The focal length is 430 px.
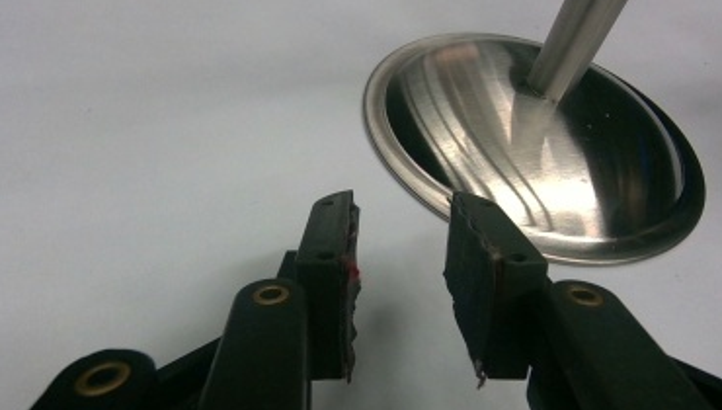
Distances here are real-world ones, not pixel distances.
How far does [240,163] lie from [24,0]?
15.7cm

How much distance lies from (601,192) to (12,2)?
0.922 feet

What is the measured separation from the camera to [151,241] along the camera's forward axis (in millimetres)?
131

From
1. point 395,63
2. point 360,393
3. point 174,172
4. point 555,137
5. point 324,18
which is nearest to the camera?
point 360,393

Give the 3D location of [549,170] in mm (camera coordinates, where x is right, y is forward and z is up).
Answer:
(73, 163, 13)

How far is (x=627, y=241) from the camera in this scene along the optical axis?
5.84 inches

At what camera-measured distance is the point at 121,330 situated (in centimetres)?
11.2

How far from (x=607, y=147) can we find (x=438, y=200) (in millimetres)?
79

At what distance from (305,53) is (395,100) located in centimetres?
5.7

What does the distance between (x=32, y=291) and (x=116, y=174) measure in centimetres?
4.6

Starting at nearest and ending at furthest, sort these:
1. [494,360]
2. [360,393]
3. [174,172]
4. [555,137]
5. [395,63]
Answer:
[494,360] < [360,393] < [174,172] < [555,137] < [395,63]

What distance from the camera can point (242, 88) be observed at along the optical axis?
184 millimetres

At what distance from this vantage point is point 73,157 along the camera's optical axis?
149mm

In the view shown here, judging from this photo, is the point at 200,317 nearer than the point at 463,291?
No

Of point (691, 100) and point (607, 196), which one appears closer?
point (607, 196)

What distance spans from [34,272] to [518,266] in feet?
0.43

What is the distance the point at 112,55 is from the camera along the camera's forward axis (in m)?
0.19

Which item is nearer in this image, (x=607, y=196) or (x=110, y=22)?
(x=607, y=196)

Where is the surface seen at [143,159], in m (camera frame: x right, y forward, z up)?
(-0.078, 0.152, 0.016)

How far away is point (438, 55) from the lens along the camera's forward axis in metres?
0.21

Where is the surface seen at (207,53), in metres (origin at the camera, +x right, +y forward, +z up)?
(-0.071, 0.199, 0.070)

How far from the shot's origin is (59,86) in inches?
6.79

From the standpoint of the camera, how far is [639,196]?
0.16m
